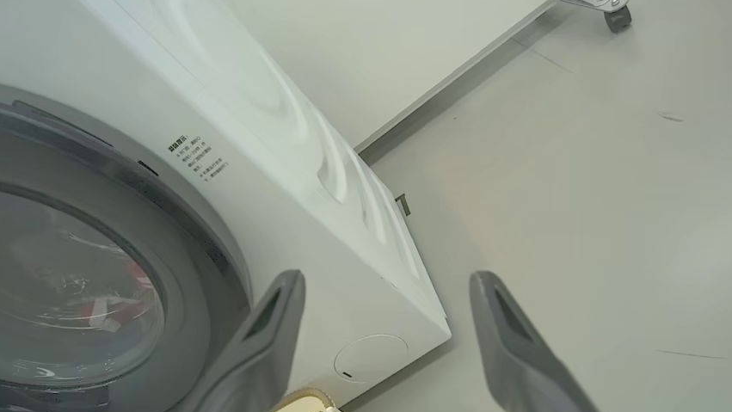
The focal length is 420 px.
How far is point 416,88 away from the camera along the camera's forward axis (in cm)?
102.0

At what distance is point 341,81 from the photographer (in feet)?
3.27

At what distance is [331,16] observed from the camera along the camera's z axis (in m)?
0.92

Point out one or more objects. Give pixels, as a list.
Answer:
- door (199, 235)

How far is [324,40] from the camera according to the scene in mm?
945

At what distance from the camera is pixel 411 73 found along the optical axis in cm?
100.3

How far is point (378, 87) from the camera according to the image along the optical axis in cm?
101.1

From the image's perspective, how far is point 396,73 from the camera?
1.00 meters
